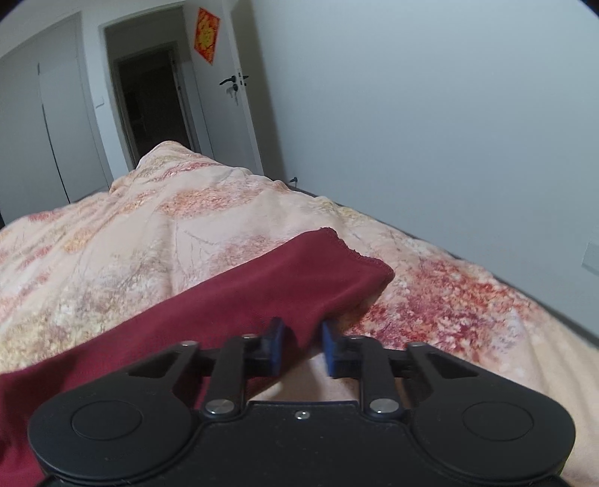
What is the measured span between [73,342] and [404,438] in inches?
11.29

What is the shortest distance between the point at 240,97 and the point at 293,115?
0.401 m

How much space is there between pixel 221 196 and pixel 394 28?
3.871ft

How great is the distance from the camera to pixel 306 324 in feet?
0.481

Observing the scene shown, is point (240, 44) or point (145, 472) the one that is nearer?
point (145, 472)

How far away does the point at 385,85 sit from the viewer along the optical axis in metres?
1.119

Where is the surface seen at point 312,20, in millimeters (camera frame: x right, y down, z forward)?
(55, -1414, 1210)

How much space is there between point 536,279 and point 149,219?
4.355 ft

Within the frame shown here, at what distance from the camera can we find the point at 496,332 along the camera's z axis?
13.0 cm

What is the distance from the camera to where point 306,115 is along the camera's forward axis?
1.704m

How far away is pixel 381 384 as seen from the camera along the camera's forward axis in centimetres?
6.5

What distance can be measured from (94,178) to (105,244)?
232.7 cm

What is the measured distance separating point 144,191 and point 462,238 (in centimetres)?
125.8

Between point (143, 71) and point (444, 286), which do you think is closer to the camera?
point (444, 286)

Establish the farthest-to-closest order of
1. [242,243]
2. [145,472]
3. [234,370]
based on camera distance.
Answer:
[242,243] > [234,370] > [145,472]

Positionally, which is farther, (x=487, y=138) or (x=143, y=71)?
(x=143, y=71)

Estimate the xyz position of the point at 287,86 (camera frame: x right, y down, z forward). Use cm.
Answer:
(-11.5, -121.5, 171.0)

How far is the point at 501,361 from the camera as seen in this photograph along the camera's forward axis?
0.113 meters

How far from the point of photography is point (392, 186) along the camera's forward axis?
1396mm

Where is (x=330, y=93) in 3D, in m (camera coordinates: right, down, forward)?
(0.158, -0.972, 1.439)

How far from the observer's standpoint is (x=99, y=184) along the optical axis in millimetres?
1964

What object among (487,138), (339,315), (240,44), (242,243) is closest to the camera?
(339,315)

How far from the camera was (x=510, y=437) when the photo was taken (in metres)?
0.036
